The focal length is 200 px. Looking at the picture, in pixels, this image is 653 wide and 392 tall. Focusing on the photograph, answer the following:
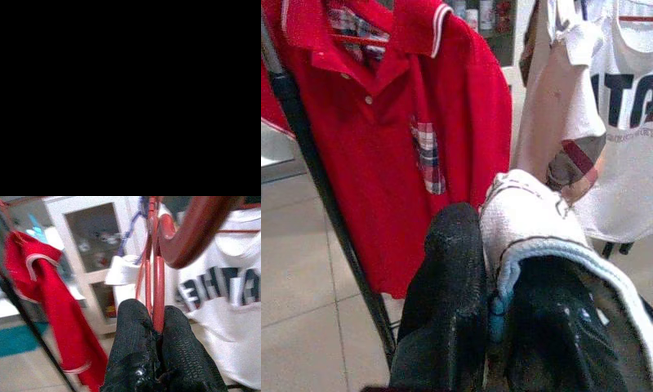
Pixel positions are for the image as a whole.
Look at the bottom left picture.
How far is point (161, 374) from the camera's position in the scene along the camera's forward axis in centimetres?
6.2

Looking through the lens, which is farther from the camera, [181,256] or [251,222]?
[251,222]

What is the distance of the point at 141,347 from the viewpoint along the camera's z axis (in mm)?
63

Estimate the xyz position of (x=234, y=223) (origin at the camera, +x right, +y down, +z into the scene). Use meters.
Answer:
(0.242, -0.164, 0.459)

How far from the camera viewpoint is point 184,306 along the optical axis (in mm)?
563

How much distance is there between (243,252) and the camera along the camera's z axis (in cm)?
46.0

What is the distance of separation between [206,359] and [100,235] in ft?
3.263

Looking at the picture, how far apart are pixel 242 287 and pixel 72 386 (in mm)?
601

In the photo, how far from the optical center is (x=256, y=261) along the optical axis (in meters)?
0.438

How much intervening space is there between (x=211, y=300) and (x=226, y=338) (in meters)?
0.123

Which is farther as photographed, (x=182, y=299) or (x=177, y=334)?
(x=182, y=299)

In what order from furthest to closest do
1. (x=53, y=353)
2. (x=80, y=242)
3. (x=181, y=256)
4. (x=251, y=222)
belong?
1. (x=80, y=242)
2. (x=53, y=353)
3. (x=251, y=222)
4. (x=181, y=256)

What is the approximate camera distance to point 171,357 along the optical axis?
2.52 inches

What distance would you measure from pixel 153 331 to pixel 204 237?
0.037m

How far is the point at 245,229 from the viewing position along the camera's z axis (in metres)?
0.448

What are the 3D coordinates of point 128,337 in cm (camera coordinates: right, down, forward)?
(-0.1, 1.5, 6.7)

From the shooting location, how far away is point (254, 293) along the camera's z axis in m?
0.461

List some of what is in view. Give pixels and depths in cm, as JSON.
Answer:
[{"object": "thick red hook", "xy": [196, 223], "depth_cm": 5.4}]
